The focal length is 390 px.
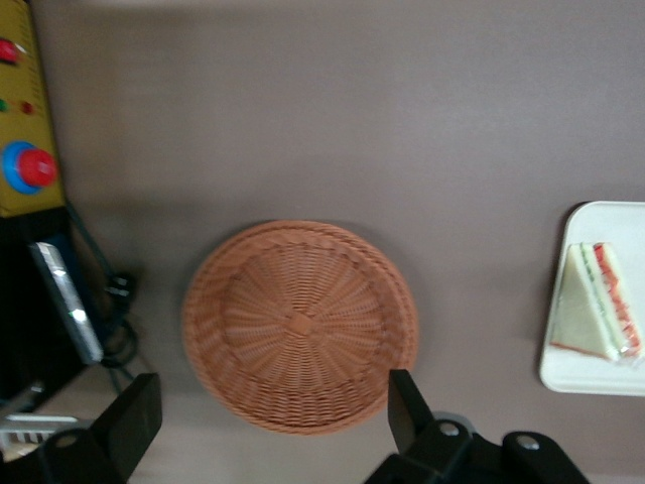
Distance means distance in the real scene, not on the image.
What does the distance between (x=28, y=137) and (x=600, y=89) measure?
2.161 ft

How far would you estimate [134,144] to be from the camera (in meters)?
0.491

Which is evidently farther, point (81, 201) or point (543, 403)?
point (543, 403)

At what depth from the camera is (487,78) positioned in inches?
17.84

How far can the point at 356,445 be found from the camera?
0.587m

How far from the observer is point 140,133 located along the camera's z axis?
1.600ft

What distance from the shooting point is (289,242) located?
0.496m

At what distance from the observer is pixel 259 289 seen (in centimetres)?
51.8

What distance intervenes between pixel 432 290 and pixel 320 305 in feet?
0.493

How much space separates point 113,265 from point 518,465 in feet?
1.824

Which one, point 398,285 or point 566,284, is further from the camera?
point 566,284

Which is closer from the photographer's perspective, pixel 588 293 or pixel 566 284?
pixel 588 293

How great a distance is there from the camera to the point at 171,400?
0.585 m

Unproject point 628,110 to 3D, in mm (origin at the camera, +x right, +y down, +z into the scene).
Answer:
(354, -160, 454)

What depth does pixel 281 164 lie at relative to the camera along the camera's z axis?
489mm

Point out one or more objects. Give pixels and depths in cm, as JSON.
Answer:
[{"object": "cream tray", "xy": [594, 372], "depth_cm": 53.7}, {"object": "sandwich", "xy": [596, 304], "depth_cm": 45.1}, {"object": "reddish-brown wicker basket", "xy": [300, 325], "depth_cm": 52.4}, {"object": "red button", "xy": [27, 154], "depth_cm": 43.0}]

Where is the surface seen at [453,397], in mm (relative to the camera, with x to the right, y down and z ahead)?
(184, 216, 560)

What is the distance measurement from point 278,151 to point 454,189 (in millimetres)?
223
